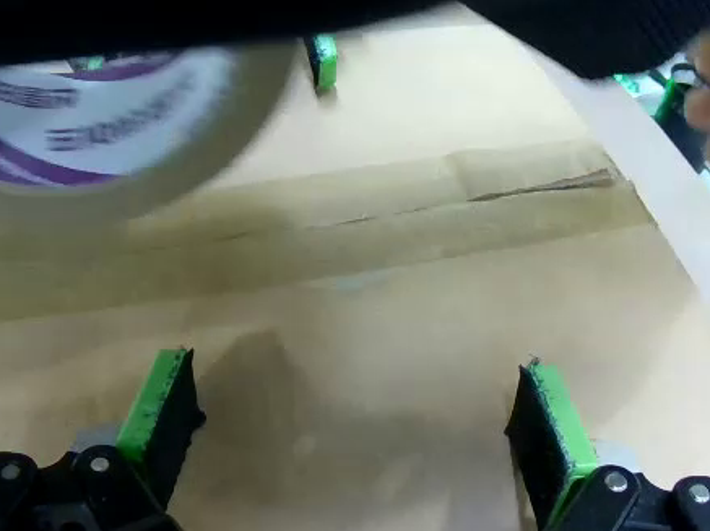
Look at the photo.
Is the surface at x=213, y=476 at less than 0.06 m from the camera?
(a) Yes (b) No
b
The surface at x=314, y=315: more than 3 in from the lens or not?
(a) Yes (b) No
a
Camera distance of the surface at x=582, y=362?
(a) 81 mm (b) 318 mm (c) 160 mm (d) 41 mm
c
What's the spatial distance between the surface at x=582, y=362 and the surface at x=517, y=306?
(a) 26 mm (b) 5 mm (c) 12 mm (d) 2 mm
a
